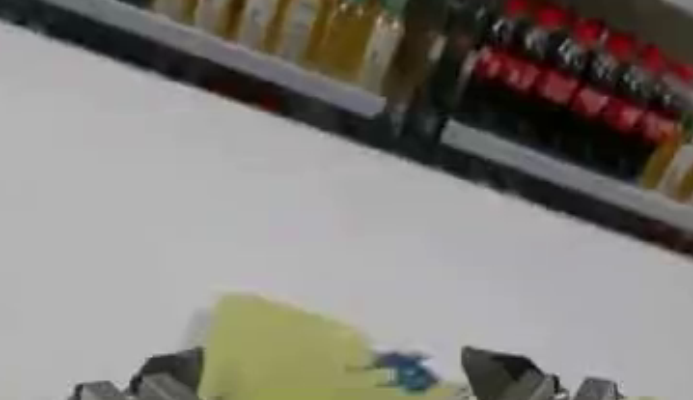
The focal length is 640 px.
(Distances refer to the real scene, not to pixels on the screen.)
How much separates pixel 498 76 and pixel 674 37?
582mm

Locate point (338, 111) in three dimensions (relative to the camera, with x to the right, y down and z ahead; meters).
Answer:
(-0.018, -0.178, 1.288)

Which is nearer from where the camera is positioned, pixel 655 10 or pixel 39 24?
pixel 39 24

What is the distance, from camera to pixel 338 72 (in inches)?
44.09

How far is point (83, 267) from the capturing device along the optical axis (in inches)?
11.55

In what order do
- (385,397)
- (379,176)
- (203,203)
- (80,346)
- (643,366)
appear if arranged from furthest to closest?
(379,176) > (643,366) > (203,203) > (385,397) > (80,346)

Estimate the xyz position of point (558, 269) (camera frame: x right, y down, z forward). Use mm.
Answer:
(175, 58, 541)

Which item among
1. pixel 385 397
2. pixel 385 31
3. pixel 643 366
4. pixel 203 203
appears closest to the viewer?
pixel 385 397

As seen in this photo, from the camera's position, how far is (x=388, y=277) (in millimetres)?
407

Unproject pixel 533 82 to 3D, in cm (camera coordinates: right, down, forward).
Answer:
(33.3, -21.1, 116.9)

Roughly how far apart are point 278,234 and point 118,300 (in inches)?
5.31

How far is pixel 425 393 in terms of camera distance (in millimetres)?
315

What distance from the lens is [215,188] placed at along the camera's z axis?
0.419 meters

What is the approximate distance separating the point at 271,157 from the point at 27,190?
0.208 metres

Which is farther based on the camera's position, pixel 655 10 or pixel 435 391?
pixel 655 10

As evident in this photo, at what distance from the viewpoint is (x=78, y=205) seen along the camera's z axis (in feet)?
1.107

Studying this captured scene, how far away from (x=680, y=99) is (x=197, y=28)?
0.886 metres

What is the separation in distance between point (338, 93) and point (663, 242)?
856mm

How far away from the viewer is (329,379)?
0.293 metres

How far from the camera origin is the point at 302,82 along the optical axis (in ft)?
3.569

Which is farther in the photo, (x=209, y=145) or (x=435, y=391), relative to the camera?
(x=209, y=145)

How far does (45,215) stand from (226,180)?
0.142 m

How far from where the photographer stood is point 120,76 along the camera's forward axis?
530mm
